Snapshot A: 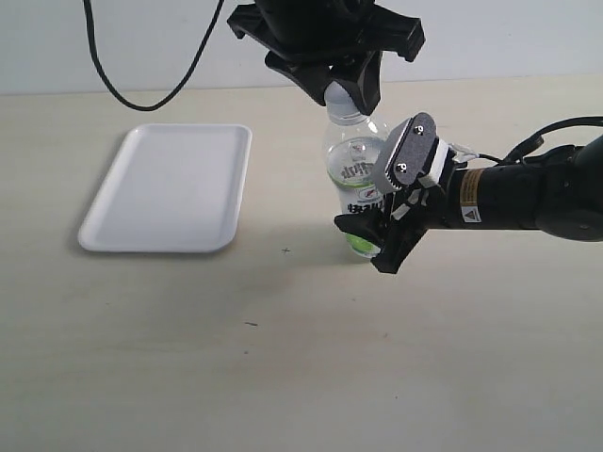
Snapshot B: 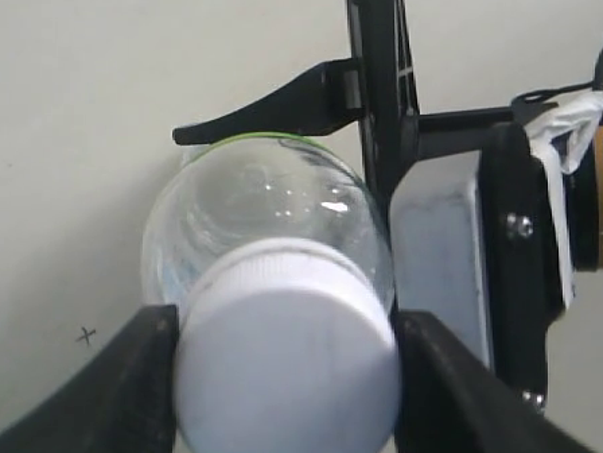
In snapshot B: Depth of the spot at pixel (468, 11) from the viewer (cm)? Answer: About 36.7 cm.
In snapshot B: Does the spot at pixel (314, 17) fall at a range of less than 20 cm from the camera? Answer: No.
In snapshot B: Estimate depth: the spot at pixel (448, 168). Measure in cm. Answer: About 17.9 cm.
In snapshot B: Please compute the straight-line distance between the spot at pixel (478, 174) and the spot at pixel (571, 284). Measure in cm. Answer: About 5.4 cm.
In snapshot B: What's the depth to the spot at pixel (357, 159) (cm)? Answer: About 35.6 cm.
